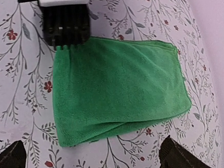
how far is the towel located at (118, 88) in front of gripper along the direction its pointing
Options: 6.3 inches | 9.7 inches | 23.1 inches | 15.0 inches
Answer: 6.3 inches
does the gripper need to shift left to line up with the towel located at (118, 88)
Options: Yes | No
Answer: No
